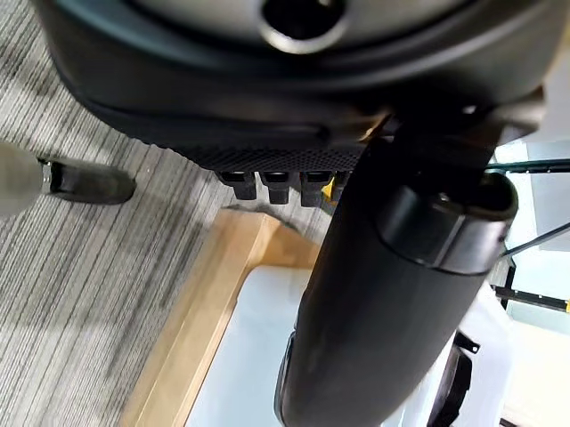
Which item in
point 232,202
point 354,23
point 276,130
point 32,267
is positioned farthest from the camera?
point 232,202

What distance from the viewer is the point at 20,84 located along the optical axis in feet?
1.26

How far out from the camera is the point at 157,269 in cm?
51.8

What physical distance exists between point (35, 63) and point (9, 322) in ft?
1.29

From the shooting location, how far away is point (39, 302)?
16.93 inches

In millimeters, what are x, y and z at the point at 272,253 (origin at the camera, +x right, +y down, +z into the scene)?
(-46, 51, 477)

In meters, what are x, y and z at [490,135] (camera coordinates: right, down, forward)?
(0.045, -0.021, 0.064)

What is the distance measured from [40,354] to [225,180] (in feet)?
1.78

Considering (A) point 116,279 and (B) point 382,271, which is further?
(A) point 116,279

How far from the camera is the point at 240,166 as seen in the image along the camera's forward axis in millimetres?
98

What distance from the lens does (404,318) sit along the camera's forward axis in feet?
0.28

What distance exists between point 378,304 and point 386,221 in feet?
0.09

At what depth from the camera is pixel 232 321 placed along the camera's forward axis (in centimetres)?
45.7

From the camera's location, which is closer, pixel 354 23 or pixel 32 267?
pixel 354 23

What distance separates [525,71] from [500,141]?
19 millimetres

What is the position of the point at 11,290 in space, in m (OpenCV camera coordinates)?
(-0.439, 0.101, 0.408)

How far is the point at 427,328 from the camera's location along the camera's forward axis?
86mm

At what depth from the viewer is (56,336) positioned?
0.45m

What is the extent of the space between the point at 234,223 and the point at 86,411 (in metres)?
0.42

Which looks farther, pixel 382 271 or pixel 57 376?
pixel 57 376

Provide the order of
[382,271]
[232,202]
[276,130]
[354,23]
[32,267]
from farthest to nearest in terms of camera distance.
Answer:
[232,202] → [32,267] → [382,271] → [276,130] → [354,23]

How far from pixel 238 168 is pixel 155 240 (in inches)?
18.98

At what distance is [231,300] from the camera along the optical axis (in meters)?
0.47
